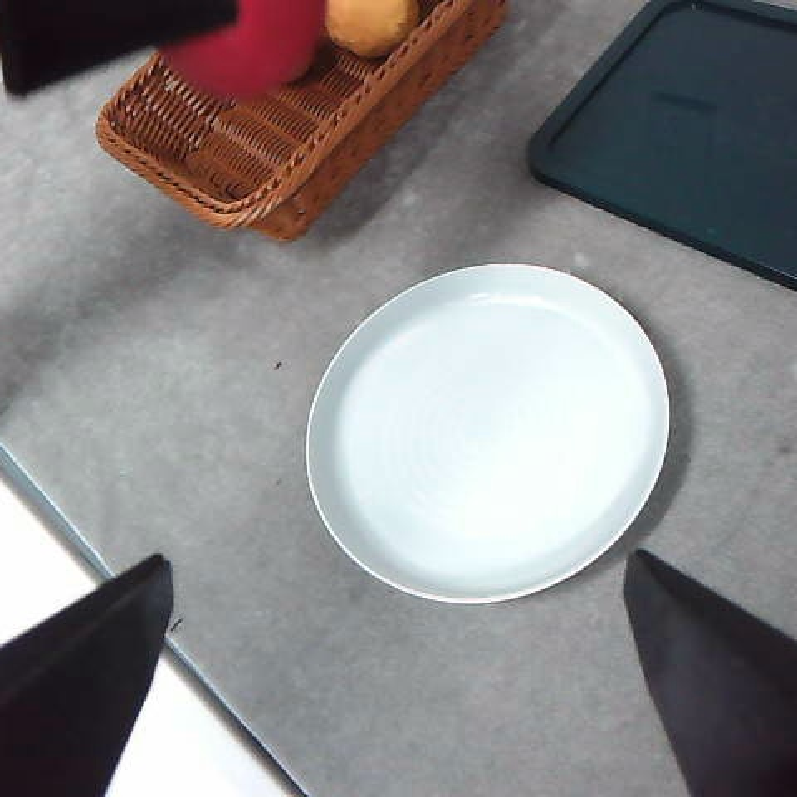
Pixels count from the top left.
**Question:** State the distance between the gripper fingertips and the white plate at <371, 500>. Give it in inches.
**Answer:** 10.6 inches.

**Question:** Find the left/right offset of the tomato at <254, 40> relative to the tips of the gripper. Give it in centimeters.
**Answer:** Left 5.2 centimeters.

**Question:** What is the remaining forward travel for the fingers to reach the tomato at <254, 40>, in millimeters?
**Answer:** 194 millimeters.

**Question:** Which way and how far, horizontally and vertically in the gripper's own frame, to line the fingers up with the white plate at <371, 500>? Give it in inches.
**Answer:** Left 0.6 inches, down 4.7 inches.

